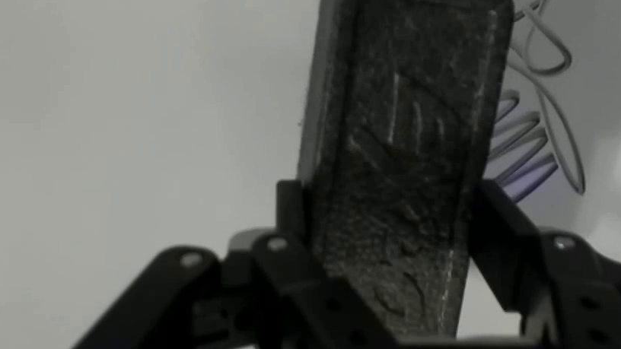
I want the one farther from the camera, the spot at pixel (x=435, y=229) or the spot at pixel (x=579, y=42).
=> the spot at pixel (x=579, y=42)
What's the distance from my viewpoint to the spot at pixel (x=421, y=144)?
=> 152 mm
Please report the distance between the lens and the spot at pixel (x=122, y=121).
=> 287 mm
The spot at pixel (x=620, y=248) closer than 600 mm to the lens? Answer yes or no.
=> yes
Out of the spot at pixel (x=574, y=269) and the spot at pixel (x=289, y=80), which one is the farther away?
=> the spot at pixel (x=289, y=80)
